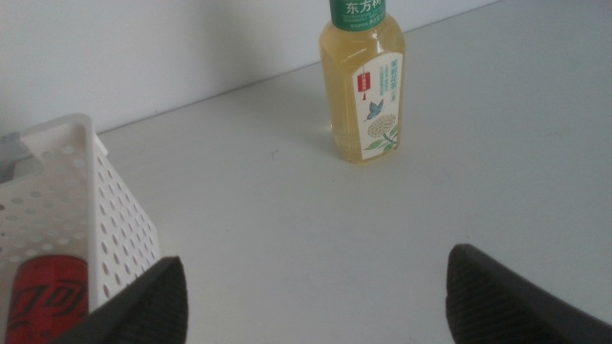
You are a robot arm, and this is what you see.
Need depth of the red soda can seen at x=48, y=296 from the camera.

I'd say 32.6 centimetres.

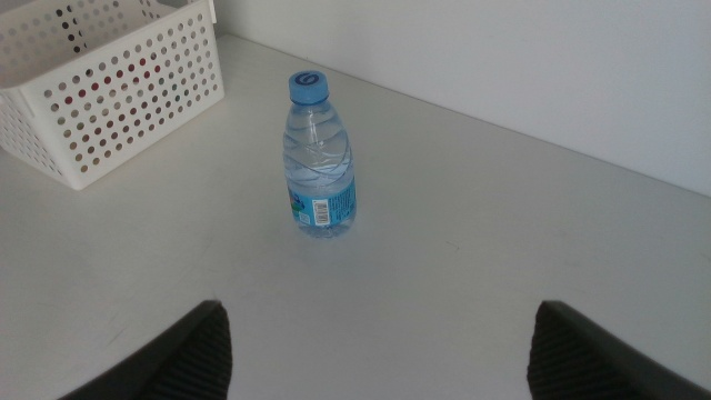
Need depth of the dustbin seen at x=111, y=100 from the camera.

I'd say 54.7 centimetres.

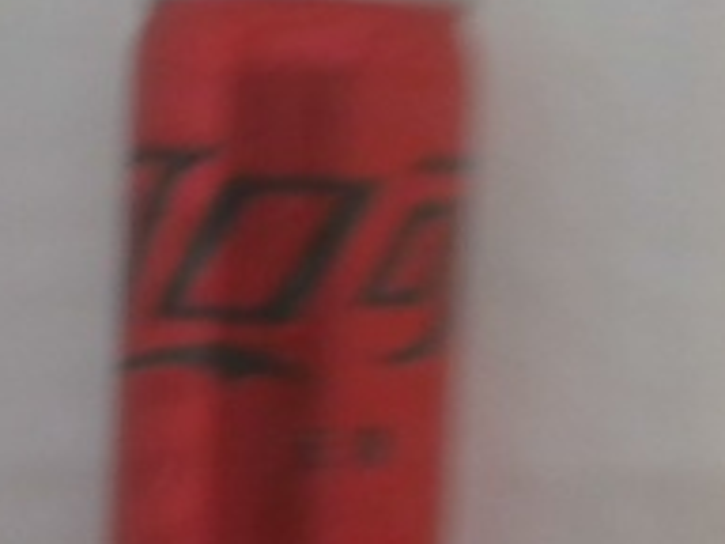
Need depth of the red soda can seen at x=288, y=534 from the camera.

I'd say 22.6 centimetres.

